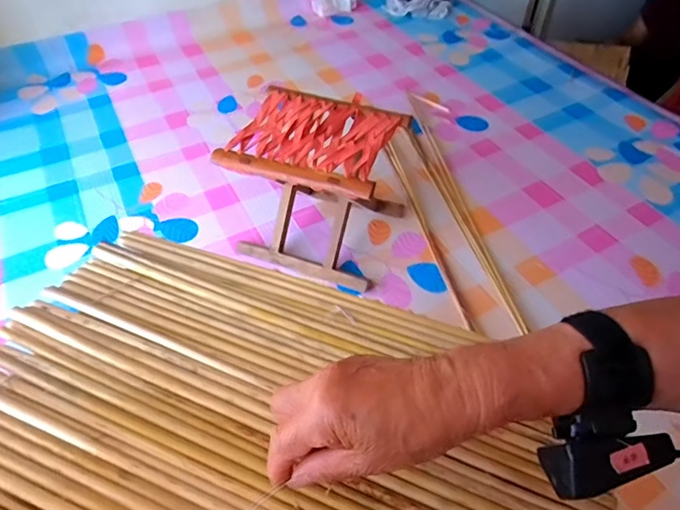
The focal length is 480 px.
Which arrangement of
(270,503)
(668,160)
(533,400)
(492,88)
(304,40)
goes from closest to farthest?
(533,400) < (270,503) < (668,160) < (492,88) < (304,40)

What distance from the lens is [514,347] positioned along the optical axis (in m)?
0.28

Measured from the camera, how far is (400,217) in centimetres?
102.1

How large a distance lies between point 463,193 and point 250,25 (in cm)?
93.1

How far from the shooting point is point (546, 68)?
1294 millimetres

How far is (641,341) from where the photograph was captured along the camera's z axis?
10.45 inches

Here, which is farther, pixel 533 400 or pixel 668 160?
pixel 668 160

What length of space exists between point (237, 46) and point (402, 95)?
0.55 meters

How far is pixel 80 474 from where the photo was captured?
11.75 inches

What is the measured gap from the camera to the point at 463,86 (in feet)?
4.30

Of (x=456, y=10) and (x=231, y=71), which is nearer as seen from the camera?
(x=231, y=71)

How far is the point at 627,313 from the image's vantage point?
0.906ft

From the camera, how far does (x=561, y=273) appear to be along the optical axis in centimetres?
91.4

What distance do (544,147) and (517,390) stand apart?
100.4 centimetres

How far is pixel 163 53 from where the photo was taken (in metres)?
1.45

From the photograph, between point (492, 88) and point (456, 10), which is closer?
point (492, 88)

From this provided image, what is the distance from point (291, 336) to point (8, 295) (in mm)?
772

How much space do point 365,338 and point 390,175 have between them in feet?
2.45

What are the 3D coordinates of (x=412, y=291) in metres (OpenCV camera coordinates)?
(0.137, 0.070, 0.907)

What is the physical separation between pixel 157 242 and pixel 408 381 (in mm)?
295

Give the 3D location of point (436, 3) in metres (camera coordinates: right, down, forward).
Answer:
(0.312, -0.814, 1.548)

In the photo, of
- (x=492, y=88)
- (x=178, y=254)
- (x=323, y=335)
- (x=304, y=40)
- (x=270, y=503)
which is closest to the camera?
(x=270, y=503)

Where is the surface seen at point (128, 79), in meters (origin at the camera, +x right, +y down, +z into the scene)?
(-0.600, -0.499, 1.359)
